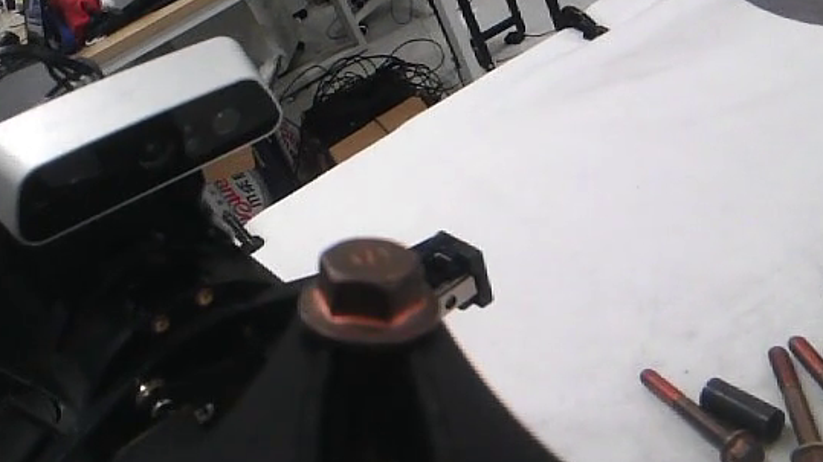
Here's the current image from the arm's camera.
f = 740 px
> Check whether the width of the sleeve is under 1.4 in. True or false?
true
